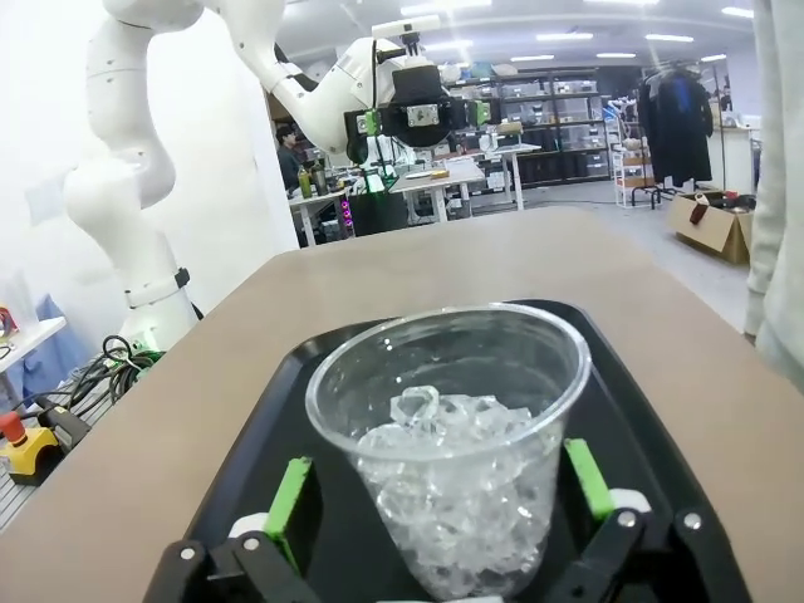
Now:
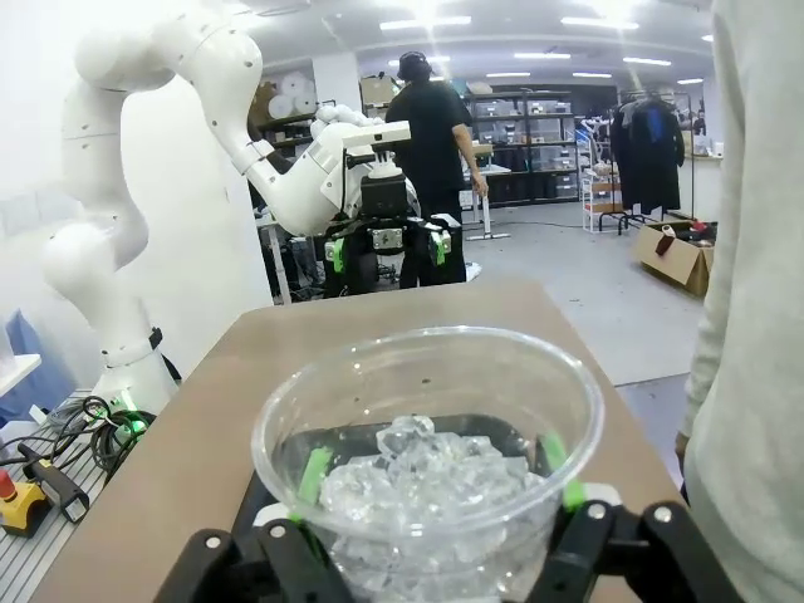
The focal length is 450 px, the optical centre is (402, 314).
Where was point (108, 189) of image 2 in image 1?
[134, 124]
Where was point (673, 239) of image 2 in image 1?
[707, 207]
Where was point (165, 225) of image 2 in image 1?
[194, 199]
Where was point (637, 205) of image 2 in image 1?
[668, 178]
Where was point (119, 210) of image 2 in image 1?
[146, 147]
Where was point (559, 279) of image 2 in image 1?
hidden
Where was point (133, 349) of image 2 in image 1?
[158, 287]
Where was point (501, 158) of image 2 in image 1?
[531, 138]
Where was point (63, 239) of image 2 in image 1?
[87, 172]
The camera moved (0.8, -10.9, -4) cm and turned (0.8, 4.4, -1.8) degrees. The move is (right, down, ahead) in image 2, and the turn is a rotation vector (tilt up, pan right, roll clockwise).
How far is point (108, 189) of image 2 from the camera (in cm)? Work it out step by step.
In image 1: (134, 124)
Lens distortion: too large to triangulate
Estimated depth ≈ 60.3 cm
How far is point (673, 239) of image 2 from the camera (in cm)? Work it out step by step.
In image 1: (707, 207)
Lens distortion: too large to triangulate
Estimated depth ≈ 286.1 cm
